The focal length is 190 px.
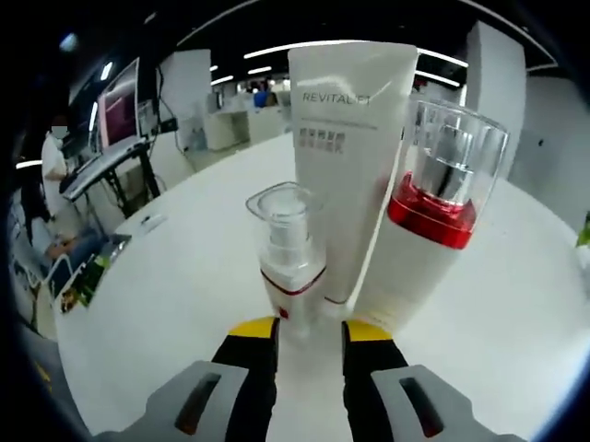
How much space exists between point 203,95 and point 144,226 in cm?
397.0

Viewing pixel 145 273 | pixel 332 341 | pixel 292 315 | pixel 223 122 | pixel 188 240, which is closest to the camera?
pixel 292 315

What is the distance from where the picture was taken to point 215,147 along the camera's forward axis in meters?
2.850

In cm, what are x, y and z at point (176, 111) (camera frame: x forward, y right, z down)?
(254.2, -246.4, -224.2)

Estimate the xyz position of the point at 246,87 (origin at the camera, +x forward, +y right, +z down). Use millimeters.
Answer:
(3568, -1453, -3443)

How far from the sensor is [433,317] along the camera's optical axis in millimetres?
150

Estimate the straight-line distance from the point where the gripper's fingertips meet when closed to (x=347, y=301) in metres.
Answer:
0.022

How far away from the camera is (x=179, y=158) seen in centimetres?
149.2

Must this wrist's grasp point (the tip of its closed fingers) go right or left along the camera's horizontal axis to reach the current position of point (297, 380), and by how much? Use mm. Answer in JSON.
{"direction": "left", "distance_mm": 19}

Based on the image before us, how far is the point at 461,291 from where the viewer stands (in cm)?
16.8

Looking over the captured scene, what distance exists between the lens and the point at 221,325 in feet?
0.493

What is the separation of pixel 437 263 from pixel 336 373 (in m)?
0.117

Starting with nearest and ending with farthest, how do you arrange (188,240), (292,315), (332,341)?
(292,315)
(332,341)
(188,240)

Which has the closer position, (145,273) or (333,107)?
(333,107)

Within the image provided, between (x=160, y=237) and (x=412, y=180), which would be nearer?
(x=412, y=180)

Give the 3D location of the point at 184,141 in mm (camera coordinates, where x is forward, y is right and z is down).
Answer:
(2894, -2333, -1704)

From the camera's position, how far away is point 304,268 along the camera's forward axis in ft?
0.282

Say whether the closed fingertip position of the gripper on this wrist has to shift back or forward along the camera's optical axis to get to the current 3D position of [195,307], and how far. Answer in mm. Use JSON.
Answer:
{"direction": "forward", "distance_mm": 35}

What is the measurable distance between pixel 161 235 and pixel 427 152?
0.334m

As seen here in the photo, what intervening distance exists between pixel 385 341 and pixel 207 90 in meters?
4.346

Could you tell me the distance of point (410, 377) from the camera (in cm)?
4.7

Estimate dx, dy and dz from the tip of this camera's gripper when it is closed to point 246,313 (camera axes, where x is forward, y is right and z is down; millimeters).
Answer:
(35, -67, 21)

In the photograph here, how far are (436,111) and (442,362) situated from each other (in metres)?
0.188

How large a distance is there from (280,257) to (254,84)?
5140mm

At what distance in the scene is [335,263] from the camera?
0.366 feet

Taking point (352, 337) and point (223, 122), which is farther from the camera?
point (223, 122)

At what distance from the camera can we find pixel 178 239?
0.238 meters
